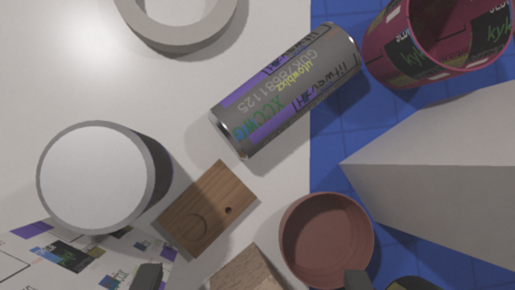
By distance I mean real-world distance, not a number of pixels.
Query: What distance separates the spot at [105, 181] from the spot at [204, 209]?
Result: Approximately 13 centimetres
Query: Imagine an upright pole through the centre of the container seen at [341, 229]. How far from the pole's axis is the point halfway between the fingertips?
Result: Approximately 8 centimetres
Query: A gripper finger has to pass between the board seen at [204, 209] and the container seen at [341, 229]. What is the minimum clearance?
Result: Approximately 3 centimetres
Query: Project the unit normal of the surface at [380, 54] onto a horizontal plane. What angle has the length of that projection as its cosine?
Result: Approximately 3 degrees
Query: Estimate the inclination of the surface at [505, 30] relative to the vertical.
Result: Approximately 0 degrees
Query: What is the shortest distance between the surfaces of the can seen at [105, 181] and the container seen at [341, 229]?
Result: Approximately 10 centimetres
